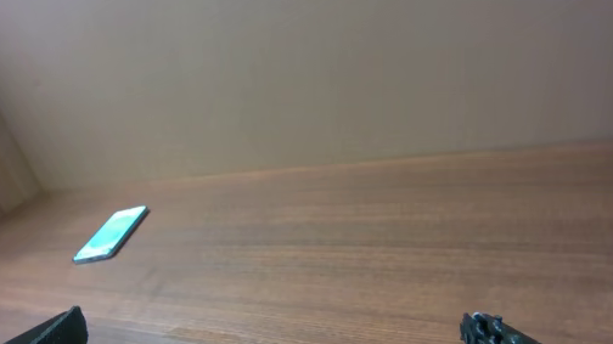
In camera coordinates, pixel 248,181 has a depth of 68.3 centimeters.
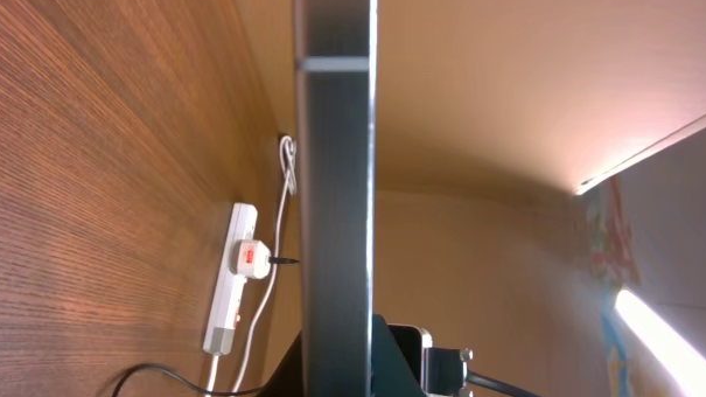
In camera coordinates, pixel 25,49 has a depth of 19.1 centimeters.
